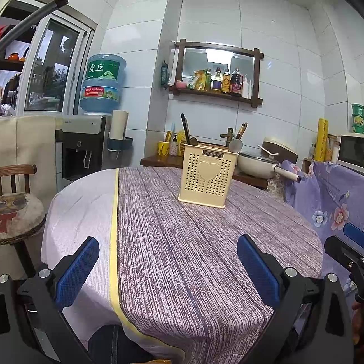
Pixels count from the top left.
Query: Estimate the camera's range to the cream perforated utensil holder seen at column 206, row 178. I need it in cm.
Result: 44.4 cm.
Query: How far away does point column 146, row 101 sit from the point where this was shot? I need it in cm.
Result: 100.8 cm.
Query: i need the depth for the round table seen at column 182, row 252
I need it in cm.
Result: 26.1 cm.
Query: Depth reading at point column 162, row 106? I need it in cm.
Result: 127.2 cm.
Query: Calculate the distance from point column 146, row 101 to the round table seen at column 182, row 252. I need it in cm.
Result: 100.9 cm.
